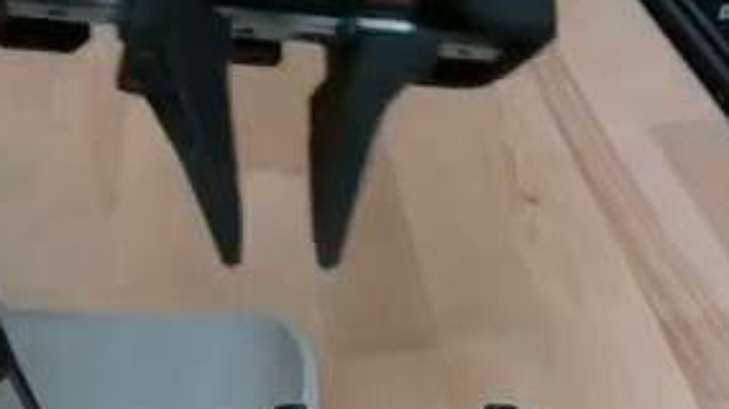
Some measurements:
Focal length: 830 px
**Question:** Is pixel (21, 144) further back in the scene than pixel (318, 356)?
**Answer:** yes

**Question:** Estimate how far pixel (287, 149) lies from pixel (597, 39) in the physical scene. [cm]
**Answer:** It's about 21.6 cm.

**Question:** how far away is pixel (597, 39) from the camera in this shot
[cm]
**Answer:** It's 54.0 cm away.

